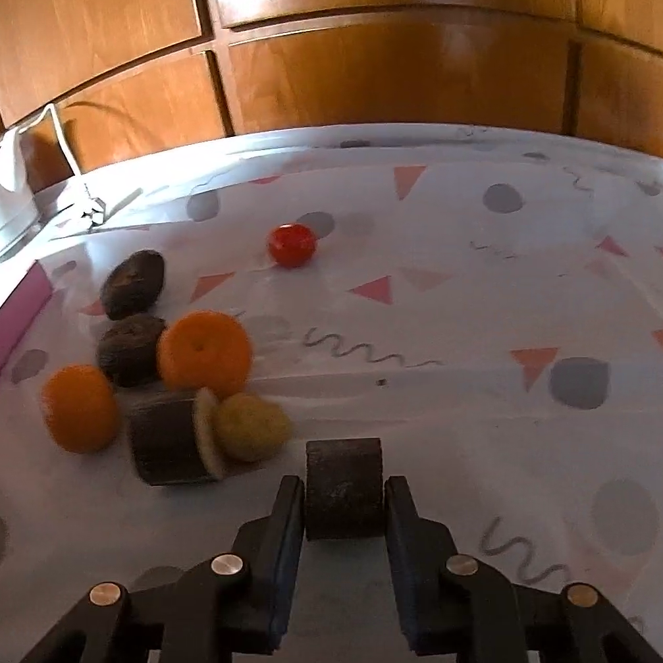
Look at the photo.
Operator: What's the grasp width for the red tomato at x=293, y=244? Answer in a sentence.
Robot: The real width of the red tomato at x=293, y=244 is roughly 3.1 cm.
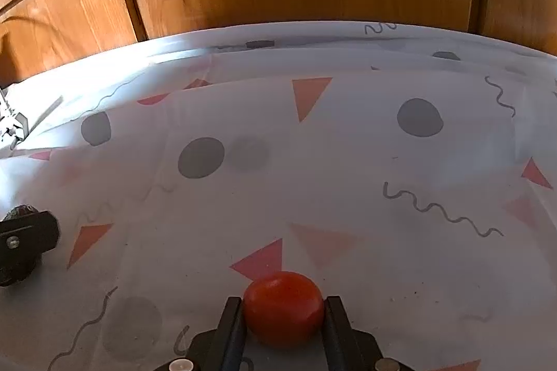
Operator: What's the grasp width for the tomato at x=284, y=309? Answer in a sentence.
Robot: The real width of the tomato at x=284, y=309 is roughly 2.8 cm.
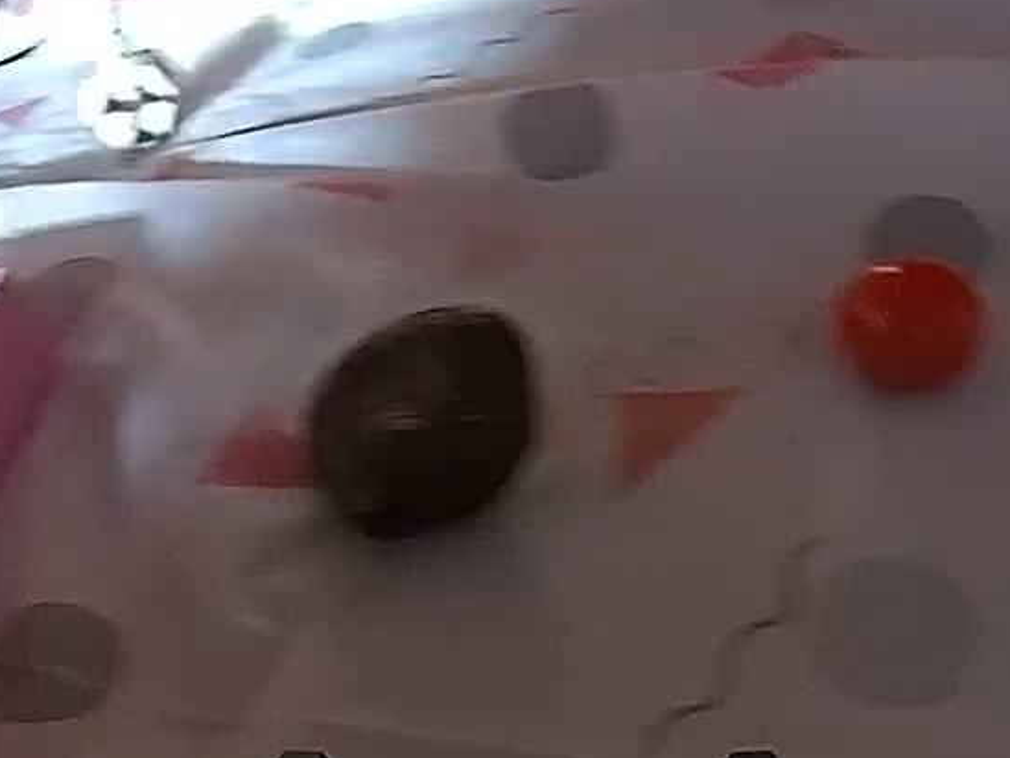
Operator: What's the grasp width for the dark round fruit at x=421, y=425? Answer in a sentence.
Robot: The real width of the dark round fruit at x=421, y=425 is roughly 4.5 cm.
